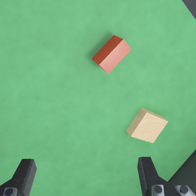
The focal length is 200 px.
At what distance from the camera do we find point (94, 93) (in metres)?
0.43

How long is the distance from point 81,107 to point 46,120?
0.08 m

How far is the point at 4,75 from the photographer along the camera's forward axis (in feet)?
1.13

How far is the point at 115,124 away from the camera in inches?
19.27

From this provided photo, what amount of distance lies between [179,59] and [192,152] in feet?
1.22

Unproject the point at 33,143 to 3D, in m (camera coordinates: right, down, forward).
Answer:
(-0.137, 0.097, 0.427)

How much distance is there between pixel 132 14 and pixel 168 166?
1.674ft

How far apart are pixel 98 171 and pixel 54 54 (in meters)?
0.34

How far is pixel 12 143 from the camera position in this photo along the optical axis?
1.339 ft

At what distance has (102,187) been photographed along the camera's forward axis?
581 millimetres

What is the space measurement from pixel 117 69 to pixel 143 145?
0.844 feet

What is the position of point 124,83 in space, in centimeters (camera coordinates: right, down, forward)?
(5.9, -3.3, 44.3)

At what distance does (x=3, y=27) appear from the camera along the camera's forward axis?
12.25 inches

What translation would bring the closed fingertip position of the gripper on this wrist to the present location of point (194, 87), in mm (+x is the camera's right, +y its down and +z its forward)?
(271, -73, 395)

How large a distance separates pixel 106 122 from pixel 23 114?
0.19 m

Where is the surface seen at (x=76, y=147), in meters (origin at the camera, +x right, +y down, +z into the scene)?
(-0.052, 0.116, 0.475)

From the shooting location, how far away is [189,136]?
63.0 cm

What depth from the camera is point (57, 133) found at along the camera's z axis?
43.8cm

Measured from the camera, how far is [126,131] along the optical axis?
509mm
